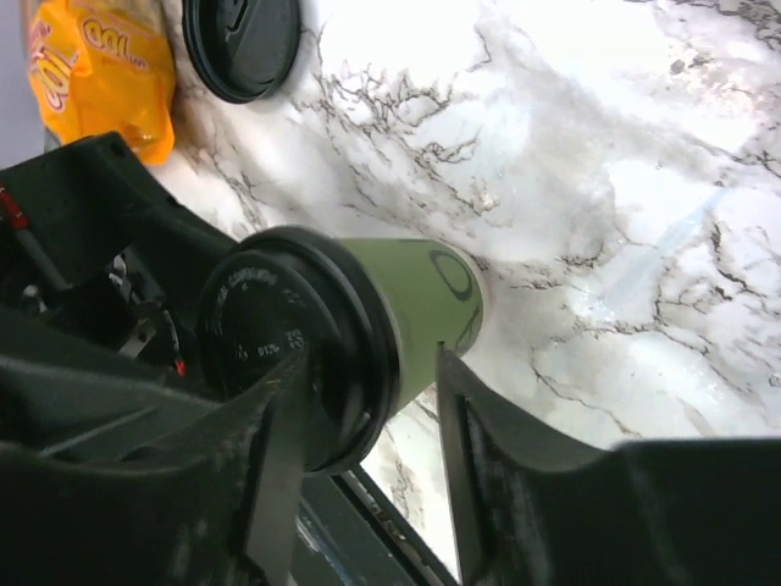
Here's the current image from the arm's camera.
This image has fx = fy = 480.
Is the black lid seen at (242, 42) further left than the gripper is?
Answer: yes
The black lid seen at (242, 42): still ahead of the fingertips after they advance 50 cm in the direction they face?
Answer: no
